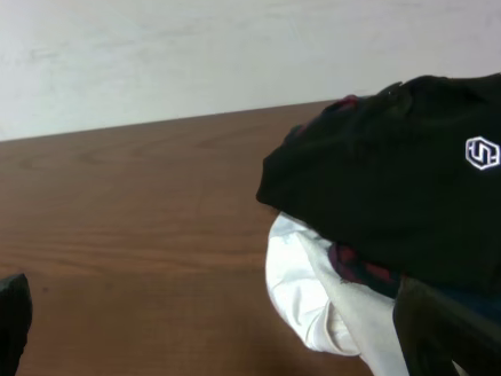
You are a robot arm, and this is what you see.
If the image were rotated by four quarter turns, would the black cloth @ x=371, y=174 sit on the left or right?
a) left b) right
b
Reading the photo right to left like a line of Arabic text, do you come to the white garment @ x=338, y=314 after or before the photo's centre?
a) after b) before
b
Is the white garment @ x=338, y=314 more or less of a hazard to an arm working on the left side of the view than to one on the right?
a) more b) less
b
